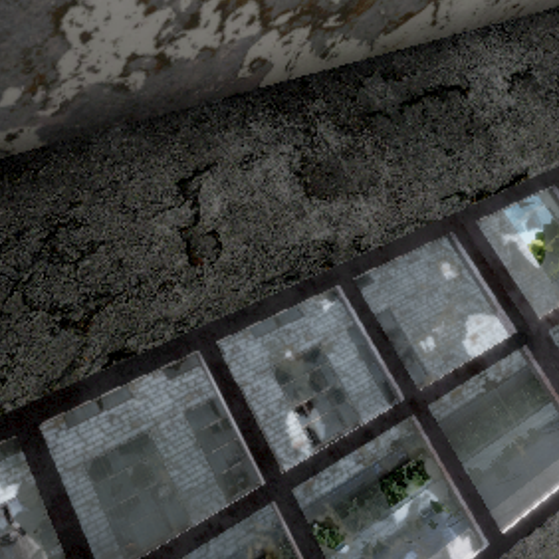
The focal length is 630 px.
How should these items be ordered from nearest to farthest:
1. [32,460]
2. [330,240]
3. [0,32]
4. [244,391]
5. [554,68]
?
[0,32], [32,460], [330,240], [554,68], [244,391]

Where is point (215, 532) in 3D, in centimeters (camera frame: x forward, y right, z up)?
(429, -42, -165)

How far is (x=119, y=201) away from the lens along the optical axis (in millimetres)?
4911

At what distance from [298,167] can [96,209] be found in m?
1.77

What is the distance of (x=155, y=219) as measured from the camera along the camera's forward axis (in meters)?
4.94

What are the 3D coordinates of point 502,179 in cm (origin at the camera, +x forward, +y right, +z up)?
(617, 219, 100)

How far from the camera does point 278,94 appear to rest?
576cm

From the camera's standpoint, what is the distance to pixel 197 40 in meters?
4.62

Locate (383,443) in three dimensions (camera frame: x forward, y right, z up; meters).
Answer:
(30.16, 4.88, -7.57)

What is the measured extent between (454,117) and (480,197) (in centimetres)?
91

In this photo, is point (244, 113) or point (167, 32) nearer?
point (167, 32)

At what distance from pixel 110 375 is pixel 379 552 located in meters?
16.1

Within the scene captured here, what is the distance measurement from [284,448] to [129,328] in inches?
991

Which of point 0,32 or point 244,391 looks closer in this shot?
point 0,32

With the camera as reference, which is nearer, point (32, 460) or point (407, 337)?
point (32, 460)

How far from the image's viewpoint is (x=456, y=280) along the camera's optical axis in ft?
114

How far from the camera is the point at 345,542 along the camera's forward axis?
70.3 feet

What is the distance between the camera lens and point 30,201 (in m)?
4.70

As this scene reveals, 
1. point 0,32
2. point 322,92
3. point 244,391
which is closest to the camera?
point 0,32

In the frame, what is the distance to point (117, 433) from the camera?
88.3ft

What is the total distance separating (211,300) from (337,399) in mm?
40025

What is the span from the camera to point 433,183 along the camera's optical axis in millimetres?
5898

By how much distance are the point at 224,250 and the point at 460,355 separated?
30087 mm
